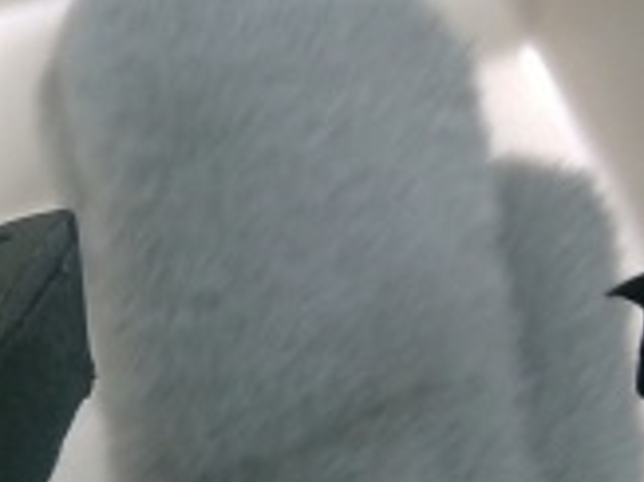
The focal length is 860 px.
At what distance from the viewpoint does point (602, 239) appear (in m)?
0.22

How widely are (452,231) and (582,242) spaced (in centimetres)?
3.9

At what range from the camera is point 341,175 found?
7.75 inches

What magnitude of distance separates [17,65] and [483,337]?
0.13m

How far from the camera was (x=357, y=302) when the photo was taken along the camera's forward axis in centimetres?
18.8

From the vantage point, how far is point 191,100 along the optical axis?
7.77 inches

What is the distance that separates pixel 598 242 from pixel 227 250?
97 millimetres

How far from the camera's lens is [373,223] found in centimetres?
19.5

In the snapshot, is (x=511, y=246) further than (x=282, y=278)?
Yes

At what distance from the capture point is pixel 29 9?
0.22m

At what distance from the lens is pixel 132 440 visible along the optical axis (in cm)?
17.7

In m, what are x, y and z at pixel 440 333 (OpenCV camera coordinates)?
(0.026, 0.021, 0.191)

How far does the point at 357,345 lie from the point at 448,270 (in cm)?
2.9

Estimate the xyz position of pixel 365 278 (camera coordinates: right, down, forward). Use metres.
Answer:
(0.010, 0.008, 0.190)

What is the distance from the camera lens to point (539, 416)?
19.7 cm

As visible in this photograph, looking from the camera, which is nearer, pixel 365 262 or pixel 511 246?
pixel 365 262

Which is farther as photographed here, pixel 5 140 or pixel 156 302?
pixel 5 140

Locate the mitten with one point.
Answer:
(345,167)
